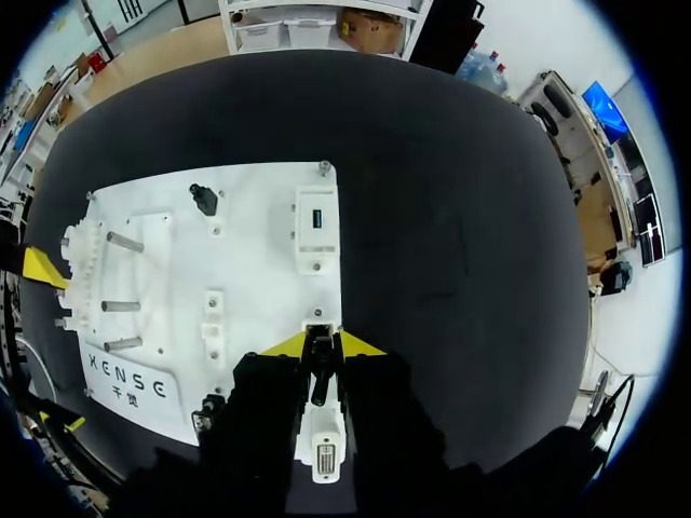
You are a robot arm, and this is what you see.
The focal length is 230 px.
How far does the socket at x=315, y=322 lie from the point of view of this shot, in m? About 0.150m.
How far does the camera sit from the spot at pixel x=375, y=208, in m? About 0.182m.
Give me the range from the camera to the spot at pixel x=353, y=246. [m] About 0.174m.
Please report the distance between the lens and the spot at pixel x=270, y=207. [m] About 0.165m.
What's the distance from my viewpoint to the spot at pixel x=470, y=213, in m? About 0.188m.
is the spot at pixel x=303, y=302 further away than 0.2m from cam No.
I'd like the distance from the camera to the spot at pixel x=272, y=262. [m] About 0.157m.
